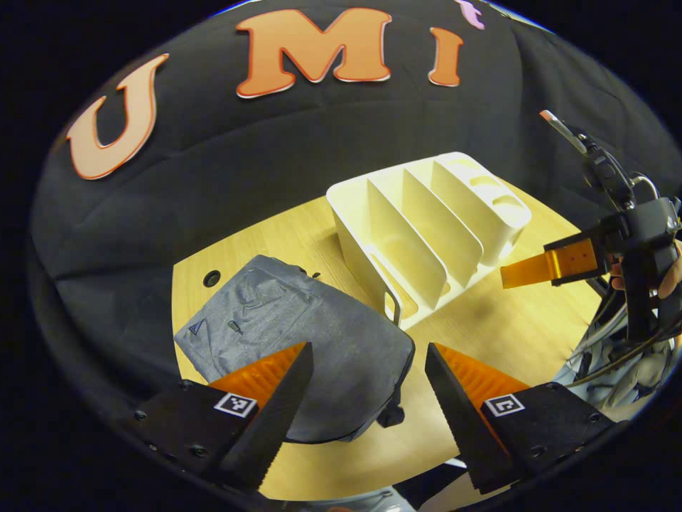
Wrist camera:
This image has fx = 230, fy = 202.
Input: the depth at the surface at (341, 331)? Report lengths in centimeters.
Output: 34.4 centimeters
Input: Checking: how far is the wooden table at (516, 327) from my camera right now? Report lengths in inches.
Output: 12.7 inches
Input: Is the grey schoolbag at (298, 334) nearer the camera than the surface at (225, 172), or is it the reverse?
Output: The grey schoolbag at (298, 334)
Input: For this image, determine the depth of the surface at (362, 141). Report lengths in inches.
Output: 21.8 inches
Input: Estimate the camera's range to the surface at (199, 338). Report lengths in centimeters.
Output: 30.9 centimeters
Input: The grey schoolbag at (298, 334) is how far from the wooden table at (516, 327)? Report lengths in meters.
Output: 0.411 meters
